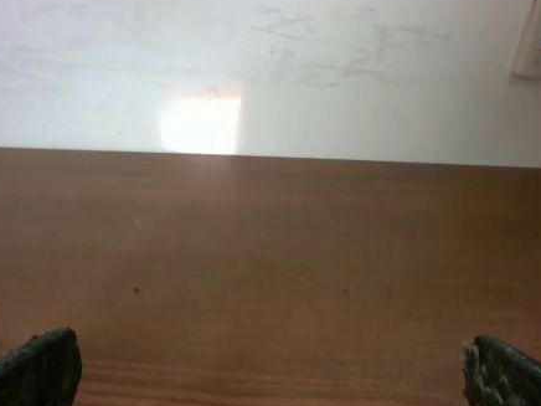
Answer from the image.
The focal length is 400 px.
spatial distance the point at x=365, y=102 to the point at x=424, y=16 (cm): 13.3
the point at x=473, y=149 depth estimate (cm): 61.5
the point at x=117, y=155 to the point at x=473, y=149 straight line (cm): 54.3
